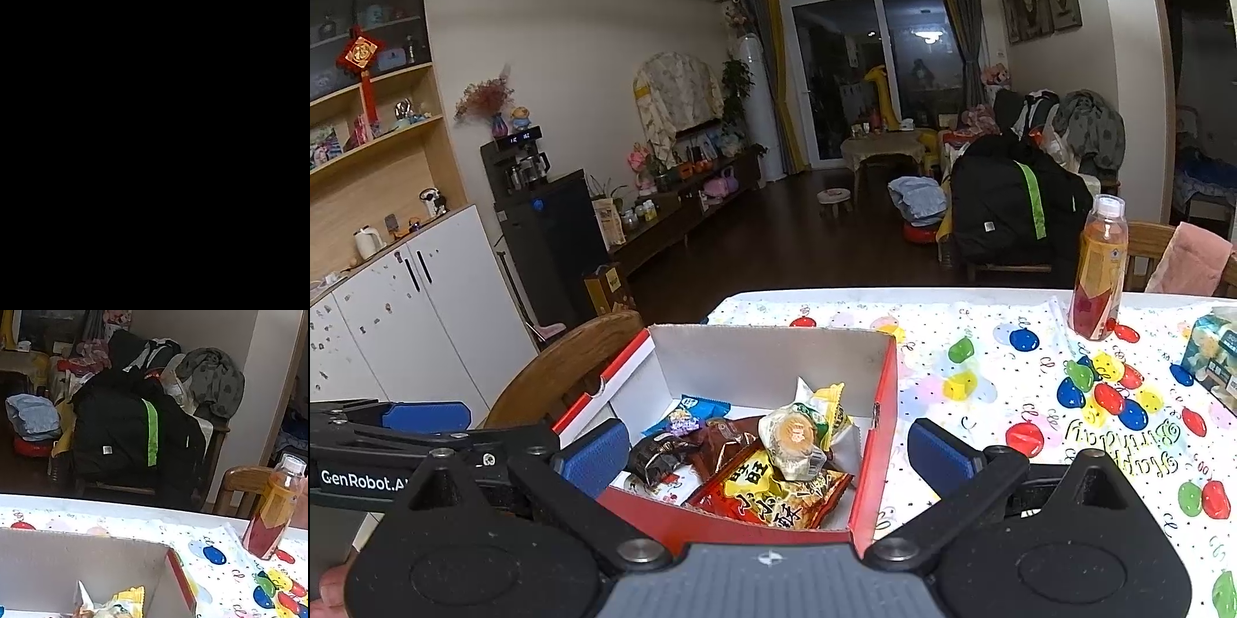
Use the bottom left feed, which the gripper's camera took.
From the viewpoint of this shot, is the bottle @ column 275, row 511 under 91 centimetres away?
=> yes
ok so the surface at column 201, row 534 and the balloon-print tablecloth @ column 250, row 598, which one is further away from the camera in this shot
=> the surface at column 201, row 534
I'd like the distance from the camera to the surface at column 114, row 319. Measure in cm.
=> 474.3 centimetres
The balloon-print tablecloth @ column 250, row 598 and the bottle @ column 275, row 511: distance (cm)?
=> 16.8 centimetres
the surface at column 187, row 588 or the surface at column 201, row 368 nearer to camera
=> the surface at column 187, row 588
